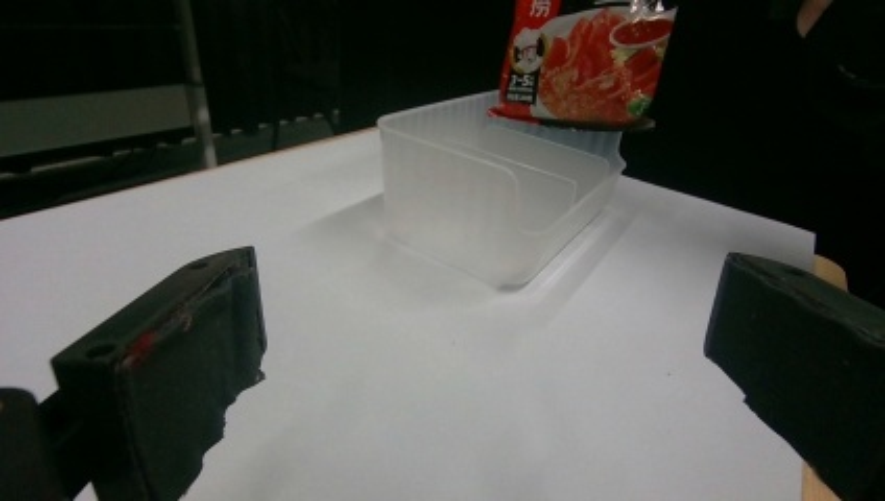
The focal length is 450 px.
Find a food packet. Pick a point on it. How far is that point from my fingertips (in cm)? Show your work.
Where the fingertips would meet: pixel (481, 280), depth ≈ 11.4 cm
Food packet: pixel (587, 44), depth ≈ 40.8 cm
Forward = object depth − fingertip depth = 40.8 − 11.4 = 29.4 cm
Right of the fingertips ≈ 12.1 cm
Down from the fingertips ≈ -19.4 cm
Total distance = √(forward² + right² + down²) = √(29.4² + 12.1² + (-19.4)²) = 37.2 cm
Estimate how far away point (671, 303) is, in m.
0.334
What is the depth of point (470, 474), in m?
0.203
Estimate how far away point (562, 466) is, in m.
0.211
